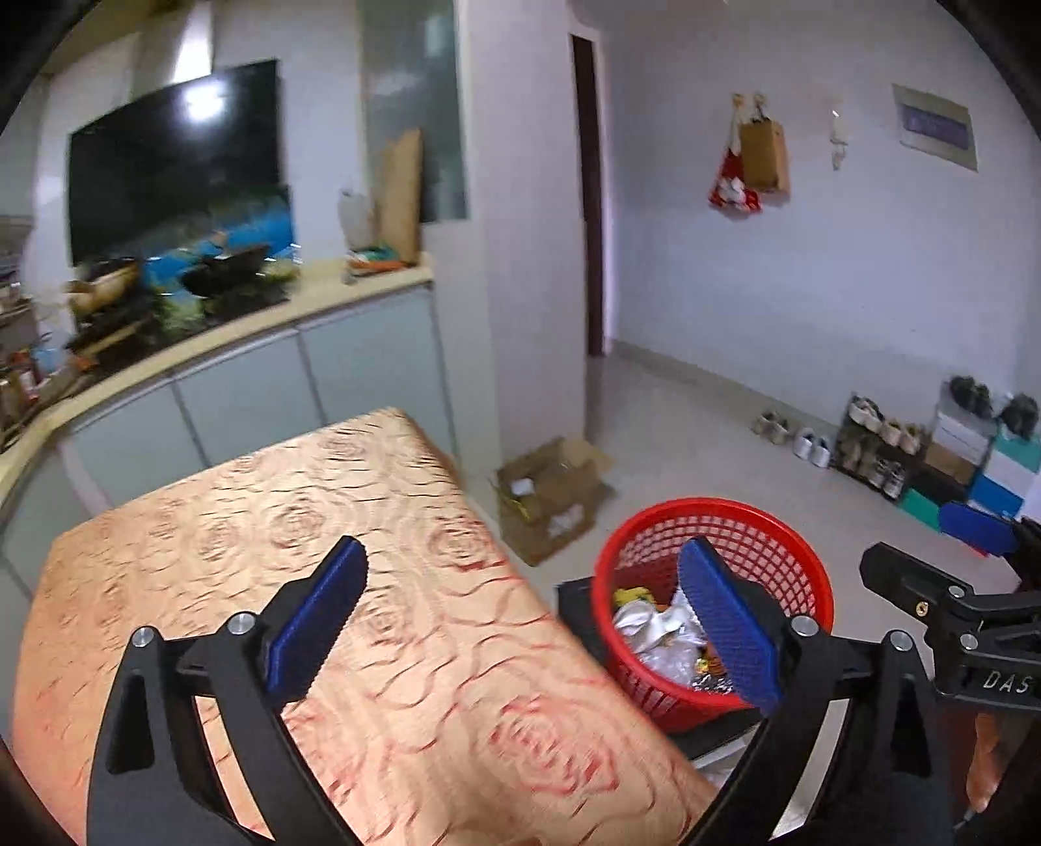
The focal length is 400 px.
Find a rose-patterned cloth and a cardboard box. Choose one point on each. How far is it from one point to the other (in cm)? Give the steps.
Rose-patterned cloth: at (453, 718), depth ≈ 19.4 cm
Cardboard box: at (565, 471), depth ≈ 112.1 cm
Gap in the image plane ≈ 18.0 cm
Depth gap = 112.1 − 19.4 = 92.7 cm
Distance = √(gap in the image plane² + depth gap²) = √(18.0² + 92.7²) = 94.4 cm
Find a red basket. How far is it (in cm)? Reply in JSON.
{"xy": [753, 541], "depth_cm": 33.0}
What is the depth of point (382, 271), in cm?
102.2
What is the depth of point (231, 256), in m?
0.780
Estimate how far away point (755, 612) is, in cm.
7.0
